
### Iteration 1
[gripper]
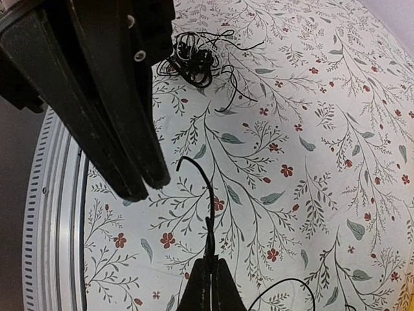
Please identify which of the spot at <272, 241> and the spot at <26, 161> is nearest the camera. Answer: spot at <272, 241>
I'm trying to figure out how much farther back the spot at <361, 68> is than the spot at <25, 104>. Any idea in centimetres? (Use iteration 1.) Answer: 24.1

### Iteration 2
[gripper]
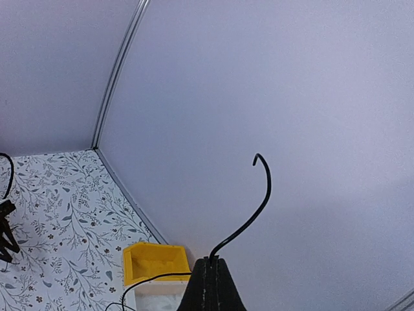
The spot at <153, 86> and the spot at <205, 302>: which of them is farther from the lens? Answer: spot at <153, 86>

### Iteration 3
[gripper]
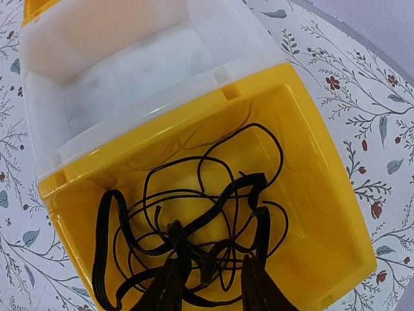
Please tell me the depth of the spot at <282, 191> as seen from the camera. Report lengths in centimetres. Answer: 16.1
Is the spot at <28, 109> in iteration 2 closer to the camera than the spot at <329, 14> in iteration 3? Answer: no
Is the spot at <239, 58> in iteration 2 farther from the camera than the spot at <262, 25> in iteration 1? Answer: yes
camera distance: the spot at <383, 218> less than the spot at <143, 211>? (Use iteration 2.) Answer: yes
